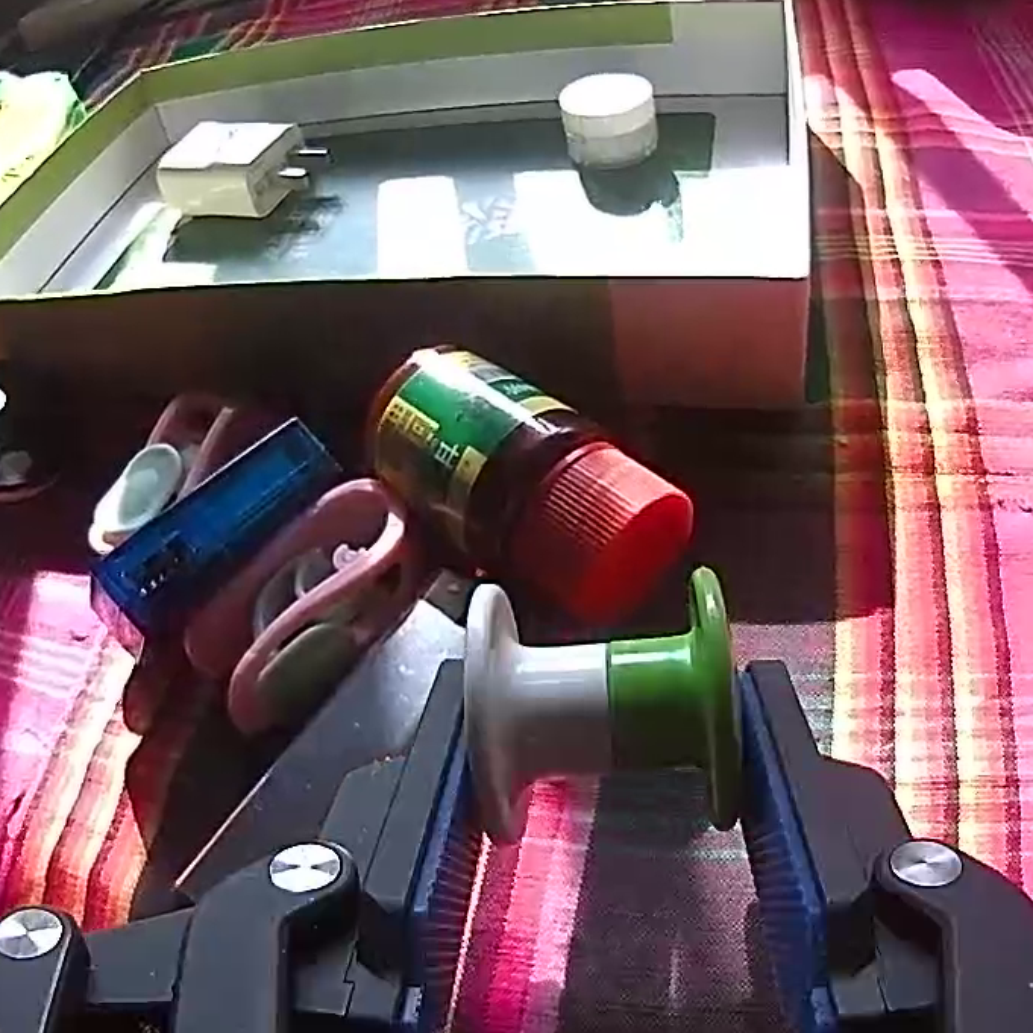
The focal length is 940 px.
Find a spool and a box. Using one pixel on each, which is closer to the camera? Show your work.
Spool: at (595, 706), depth ≈ 10.2 cm
Box: at (663, 281), depth ≈ 17.2 cm
Compare the depths: 10.2 < 17.2
Closer to the camera: spool
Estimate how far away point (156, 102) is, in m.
0.32
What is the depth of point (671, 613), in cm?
16.3
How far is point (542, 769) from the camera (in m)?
0.10
